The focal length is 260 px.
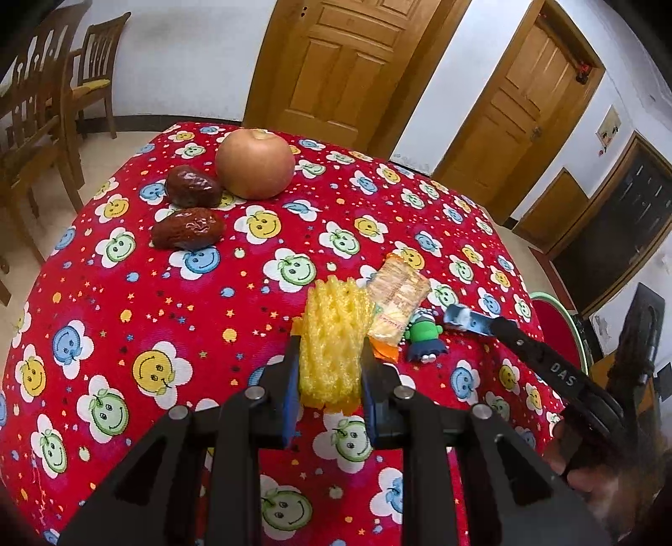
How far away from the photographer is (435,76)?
1088mm

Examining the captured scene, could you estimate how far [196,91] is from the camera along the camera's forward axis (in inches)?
42.75

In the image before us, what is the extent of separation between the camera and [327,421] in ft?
0.43

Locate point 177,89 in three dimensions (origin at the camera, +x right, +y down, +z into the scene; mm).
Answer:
(-947, -1146, 1033)

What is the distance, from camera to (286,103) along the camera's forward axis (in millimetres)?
1433

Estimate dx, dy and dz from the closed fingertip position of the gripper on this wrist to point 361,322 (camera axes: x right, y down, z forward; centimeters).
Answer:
(1.3, -1.5, -1.4)

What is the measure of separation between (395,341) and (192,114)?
1751 mm

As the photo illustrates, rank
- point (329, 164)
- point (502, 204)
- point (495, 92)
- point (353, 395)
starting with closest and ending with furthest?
point (353, 395) → point (329, 164) → point (495, 92) → point (502, 204)

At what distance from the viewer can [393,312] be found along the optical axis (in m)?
0.17

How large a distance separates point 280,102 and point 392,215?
1.64 m

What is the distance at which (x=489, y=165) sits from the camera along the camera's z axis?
5.819ft

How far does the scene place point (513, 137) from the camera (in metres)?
1.52

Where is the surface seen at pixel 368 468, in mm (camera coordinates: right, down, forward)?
(20, 110, 118)

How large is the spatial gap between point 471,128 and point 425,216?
165.4cm

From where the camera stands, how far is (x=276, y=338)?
0.511 ft

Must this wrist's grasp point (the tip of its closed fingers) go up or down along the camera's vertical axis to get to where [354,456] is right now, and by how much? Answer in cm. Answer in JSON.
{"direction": "down", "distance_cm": 6.7}

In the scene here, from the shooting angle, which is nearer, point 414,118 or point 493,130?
point 414,118

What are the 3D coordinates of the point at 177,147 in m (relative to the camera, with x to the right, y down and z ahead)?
(-0.192, -0.160, 0.245)

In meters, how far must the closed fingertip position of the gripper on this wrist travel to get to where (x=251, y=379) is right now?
0.05

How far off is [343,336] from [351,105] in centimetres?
179.9

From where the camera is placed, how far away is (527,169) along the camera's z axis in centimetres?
163.9

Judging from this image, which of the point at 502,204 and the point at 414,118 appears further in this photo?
the point at 502,204

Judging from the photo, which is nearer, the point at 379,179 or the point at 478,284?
the point at 478,284

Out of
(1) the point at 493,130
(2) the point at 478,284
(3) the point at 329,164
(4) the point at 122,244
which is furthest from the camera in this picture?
(1) the point at 493,130

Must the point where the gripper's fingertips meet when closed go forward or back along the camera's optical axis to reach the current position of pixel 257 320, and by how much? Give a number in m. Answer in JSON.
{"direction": "forward", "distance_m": 0.028}

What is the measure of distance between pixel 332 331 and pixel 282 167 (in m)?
0.17

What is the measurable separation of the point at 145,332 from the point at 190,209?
0.09 metres
